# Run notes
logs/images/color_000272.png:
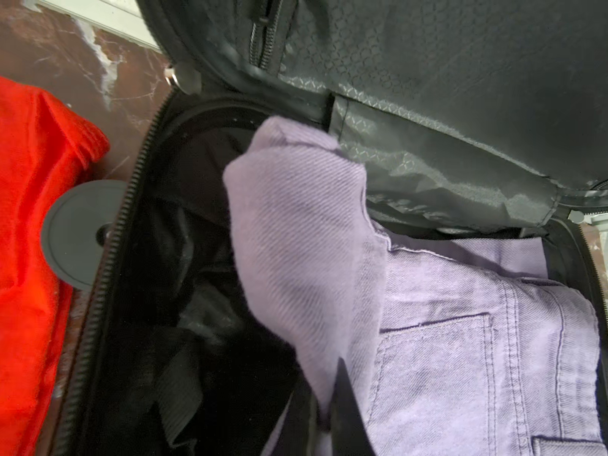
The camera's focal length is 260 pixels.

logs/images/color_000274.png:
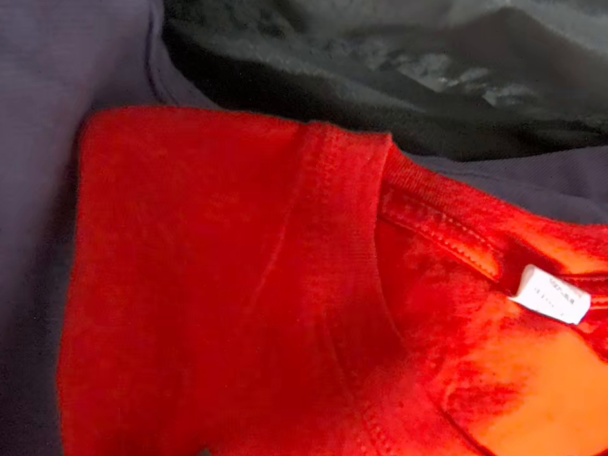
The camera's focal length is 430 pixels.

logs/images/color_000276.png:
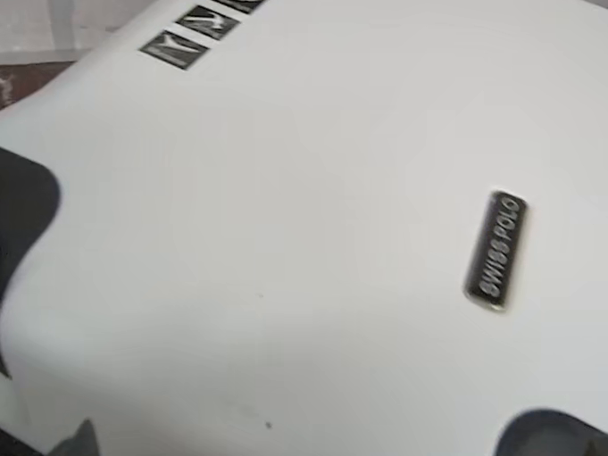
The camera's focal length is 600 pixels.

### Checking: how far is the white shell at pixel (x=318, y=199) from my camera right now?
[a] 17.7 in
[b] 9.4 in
b

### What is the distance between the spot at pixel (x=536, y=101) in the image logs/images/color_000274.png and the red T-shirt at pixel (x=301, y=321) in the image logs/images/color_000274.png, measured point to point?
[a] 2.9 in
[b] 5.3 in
b

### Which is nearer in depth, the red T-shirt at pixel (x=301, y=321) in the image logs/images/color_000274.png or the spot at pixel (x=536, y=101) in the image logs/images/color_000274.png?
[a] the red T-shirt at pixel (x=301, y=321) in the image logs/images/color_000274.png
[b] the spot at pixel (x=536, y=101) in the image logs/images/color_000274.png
a

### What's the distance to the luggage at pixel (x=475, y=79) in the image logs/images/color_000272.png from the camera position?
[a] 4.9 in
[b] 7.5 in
a

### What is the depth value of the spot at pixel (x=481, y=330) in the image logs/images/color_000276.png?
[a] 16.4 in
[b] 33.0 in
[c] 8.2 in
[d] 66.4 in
c

